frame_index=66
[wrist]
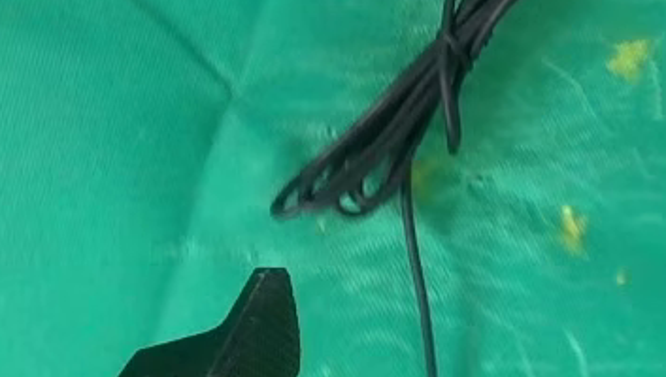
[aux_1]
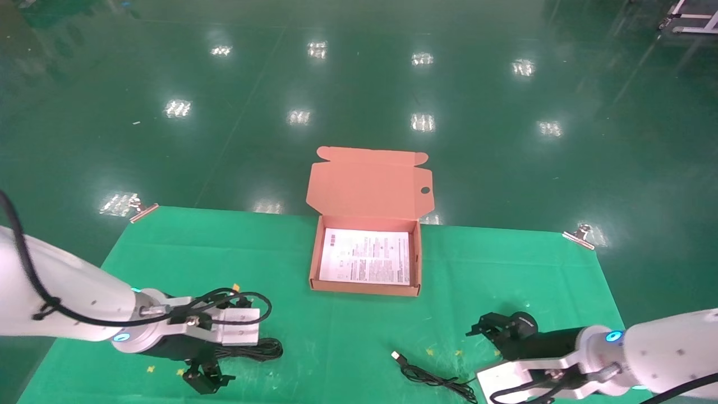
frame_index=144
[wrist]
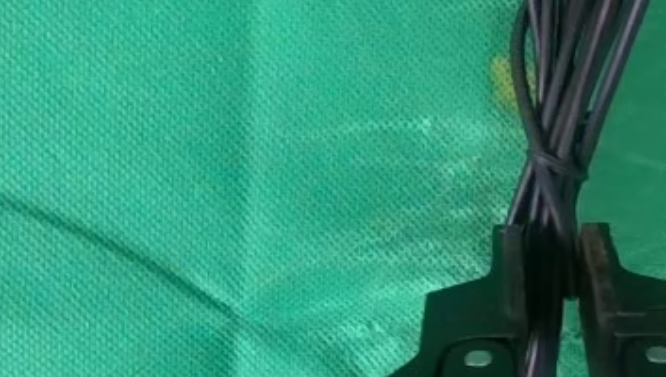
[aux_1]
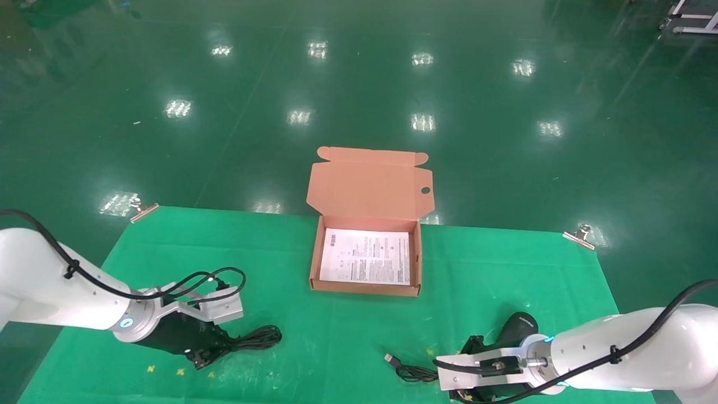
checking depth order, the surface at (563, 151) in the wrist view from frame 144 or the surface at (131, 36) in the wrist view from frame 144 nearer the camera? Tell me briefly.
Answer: The surface at (563, 151) in the wrist view from frame 144 sits closer.
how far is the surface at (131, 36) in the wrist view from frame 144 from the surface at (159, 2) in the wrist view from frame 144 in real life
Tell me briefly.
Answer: About 9mm apart.
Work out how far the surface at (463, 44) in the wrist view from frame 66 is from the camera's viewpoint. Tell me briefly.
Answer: It's about 239mm away.
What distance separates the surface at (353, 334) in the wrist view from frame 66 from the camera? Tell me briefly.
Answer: Its depth is about 262mm.
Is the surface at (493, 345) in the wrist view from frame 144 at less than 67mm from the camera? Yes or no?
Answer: no
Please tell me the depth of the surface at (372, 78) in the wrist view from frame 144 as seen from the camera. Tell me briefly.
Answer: Estimated at 176mm.
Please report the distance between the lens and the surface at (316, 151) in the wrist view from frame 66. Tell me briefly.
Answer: About 250mm.
